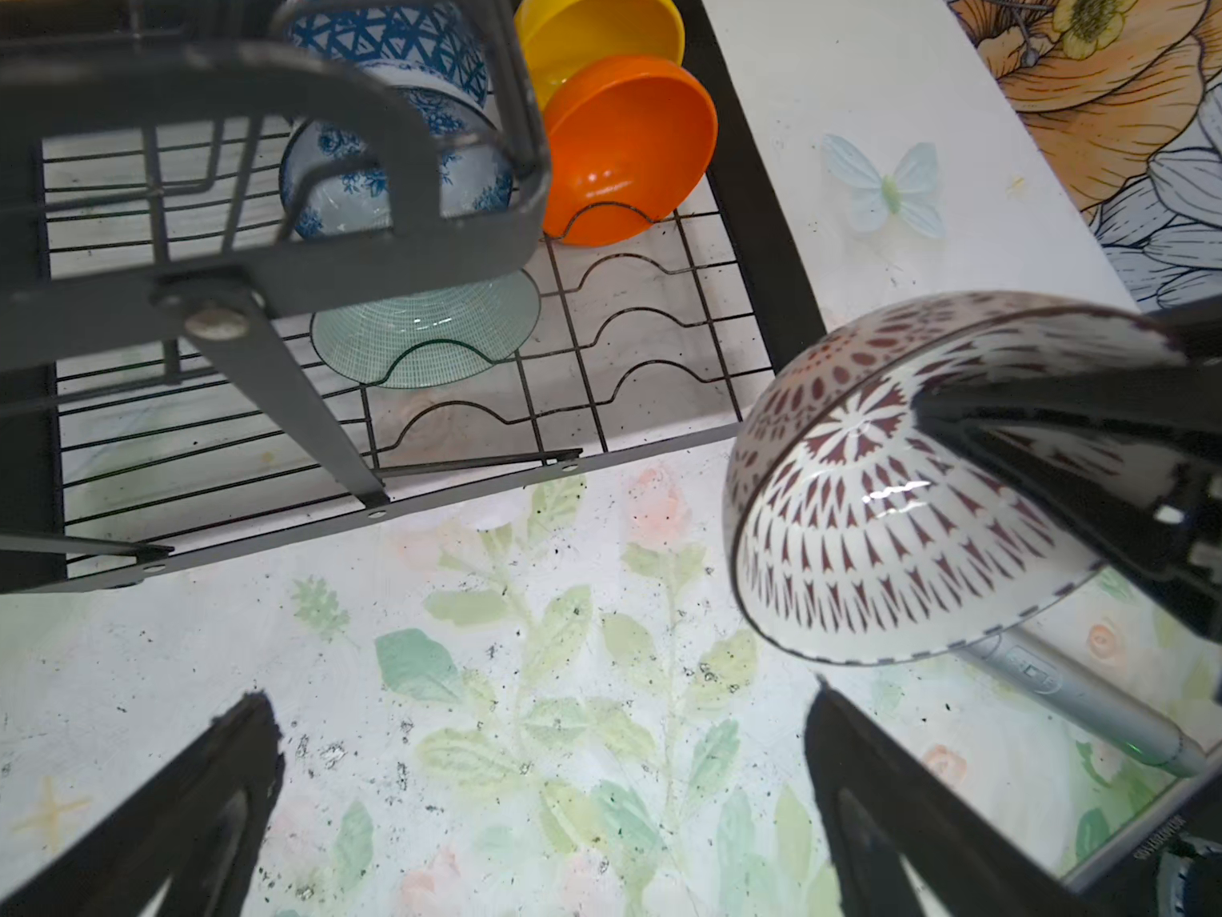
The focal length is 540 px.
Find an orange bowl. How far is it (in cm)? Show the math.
Pixel: (630, 118)
Endpoints: (630, 56), (631, 236)
Size in the image = √((631 - 630)² + (236 - 56)²) = 180 px
Real size ≈ 10.9 cm
Depth = focal length × real size / size in the image = 540 × 10.9 / 180 = 32.7 cm
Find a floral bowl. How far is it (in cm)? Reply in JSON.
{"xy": [892, 554], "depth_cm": 18.5}
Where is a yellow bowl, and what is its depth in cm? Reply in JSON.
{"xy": [598, 11], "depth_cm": 30.3}
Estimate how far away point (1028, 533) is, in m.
0.167
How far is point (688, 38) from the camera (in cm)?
36.0
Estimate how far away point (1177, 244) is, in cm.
45.9
